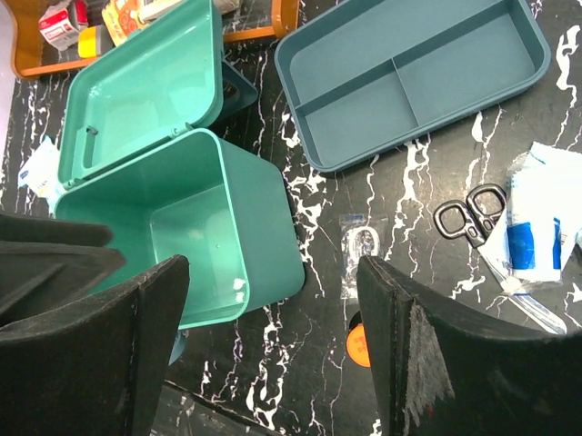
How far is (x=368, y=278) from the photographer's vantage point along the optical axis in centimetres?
12.6

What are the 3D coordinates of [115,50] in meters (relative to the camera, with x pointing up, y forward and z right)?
(0.195, 0.403, -0.201)

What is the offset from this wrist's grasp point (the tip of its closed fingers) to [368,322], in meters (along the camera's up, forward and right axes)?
(-0.019, -0.022, 0.036)

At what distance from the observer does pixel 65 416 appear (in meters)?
0.068

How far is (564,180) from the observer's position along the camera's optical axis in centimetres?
28.1

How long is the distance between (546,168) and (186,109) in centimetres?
31.1

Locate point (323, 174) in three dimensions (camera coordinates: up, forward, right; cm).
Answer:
(4.9, 37.7, 3.3)

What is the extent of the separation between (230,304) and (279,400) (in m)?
0.116

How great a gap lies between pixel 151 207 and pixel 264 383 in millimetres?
258

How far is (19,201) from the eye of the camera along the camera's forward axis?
0.607 m

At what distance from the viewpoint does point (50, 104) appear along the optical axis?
23.04 inches

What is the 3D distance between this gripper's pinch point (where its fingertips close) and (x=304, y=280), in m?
0.229

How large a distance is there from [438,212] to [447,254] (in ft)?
0.129

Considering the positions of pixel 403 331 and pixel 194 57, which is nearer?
pixel 403 331

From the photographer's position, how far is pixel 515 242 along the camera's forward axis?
0.905 ft

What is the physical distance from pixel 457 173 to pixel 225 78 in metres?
0.243

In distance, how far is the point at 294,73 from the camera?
15.57 inches

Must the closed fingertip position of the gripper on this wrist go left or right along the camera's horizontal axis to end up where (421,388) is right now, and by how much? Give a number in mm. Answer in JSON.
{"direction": "right", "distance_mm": 37}

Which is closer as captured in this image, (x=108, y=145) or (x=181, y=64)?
(x=181, y=64)

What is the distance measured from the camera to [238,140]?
0.425 m

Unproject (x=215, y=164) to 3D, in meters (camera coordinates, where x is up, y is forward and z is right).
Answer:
(0.059, 0.370, -0.078)

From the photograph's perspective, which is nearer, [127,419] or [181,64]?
[127,419]

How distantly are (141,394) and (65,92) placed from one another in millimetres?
624

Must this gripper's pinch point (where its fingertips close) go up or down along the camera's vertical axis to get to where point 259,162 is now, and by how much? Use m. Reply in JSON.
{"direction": "up", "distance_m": 0.074}

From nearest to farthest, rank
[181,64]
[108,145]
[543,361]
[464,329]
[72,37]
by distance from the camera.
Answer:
[543,361] → [464,329] → [181,64] → [108,145] → [72,37]

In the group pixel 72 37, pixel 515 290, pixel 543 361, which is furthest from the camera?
pixel 72 37

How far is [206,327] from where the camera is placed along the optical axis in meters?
0.428
